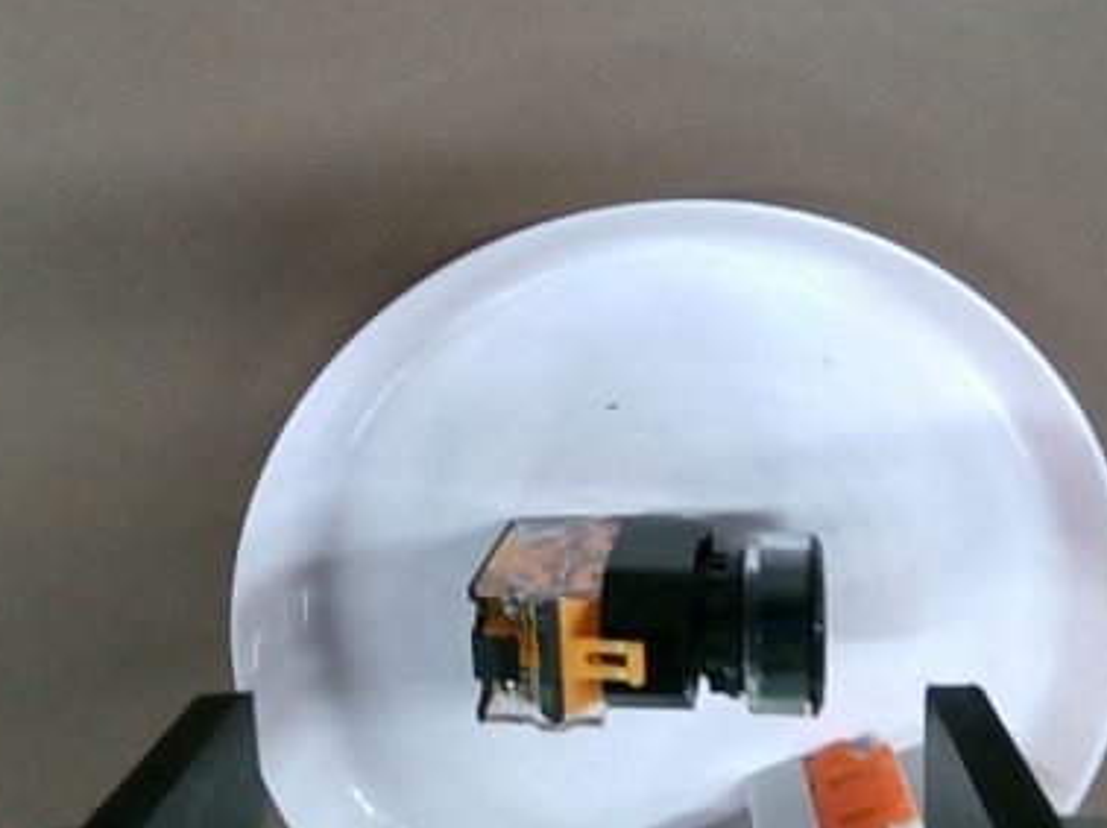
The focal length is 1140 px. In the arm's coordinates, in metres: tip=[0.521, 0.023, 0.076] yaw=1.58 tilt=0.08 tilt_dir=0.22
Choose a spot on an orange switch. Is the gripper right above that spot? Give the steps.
Orange switch: at (645, 624)
Spot straight below the gripper: (601, 551)
Gap right in the image: about 0.008 m
Gap up in the image: about -0.009 m
Image right, in the arm's axes = (cos(yaw), sin(yaw)) = (cos(1.58), sin(1.58)) = (-0.009, 1.000)
Image up, in the arm's axes = (-sin(yaw), cos(yaw)) = (-1.000, -0.009)
Move = gap right * image right + gap up * image up = 0.008 * (-0.009, 1.000) + (-0.009) * (-1.000, -0.009) = (0.009, 0.008) m
New position = tip + move = (0.521, 0.023) + (0.009, 0.008) = (0.530, 0.031) m
Length of the move = sqrt(0.009^2 + 0.008^2) = 0.012 m
Lined up (within 0.02 m)? 0.012 < 0.02, so yes
